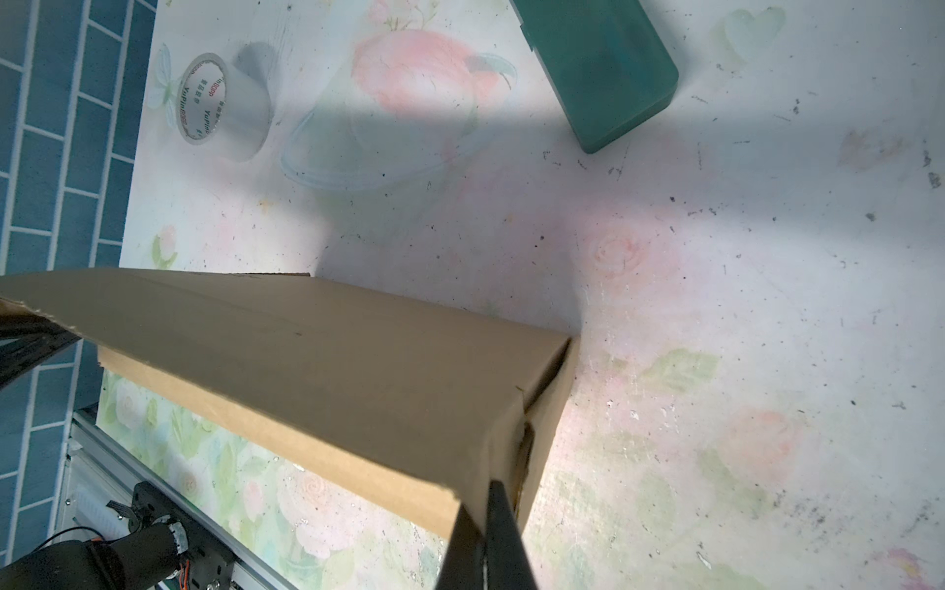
<question>If the dark green block located at (595, 42) and the tape roll located at (224, 109) are sorted by x with reverse=True, which ends up last, the tape roll located at (224, 109) or the dark green block located at (595, 42)?</question>
<answer>The tape roll.</answer>
<question>Would `dist(the tape roll located at (224, 109)) > dist(the dark green block located at (595, 42))` evaluate to true, with dist measured from the camera?</question>
<answer>Yes.</answer>
<question>Which should a helper touch first if told to work through the objects from left to right in this photo, the dark green block located at (595, 42) or the tape roll located at (224, 109)?</question>
<answer>The tape roll.</answer>
